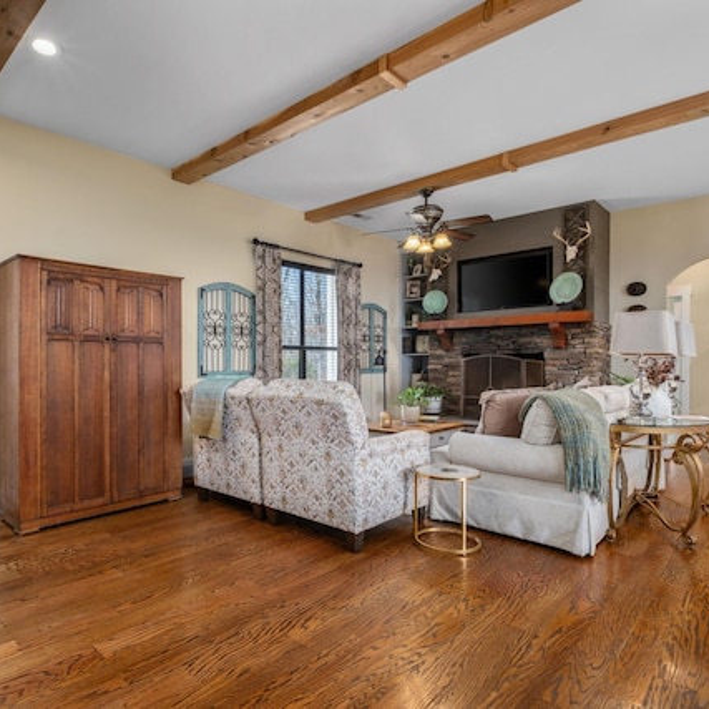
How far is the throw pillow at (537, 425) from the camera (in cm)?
316.4
